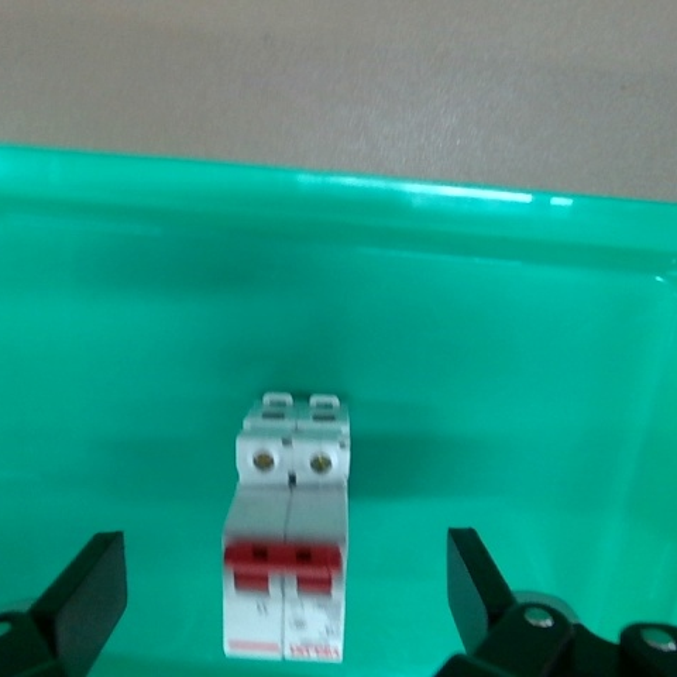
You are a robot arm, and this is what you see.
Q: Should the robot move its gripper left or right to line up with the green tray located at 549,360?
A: right
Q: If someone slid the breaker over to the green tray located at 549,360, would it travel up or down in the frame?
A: up
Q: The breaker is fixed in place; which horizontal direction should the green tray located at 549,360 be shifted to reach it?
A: left
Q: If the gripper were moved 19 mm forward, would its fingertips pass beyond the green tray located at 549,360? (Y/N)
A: N
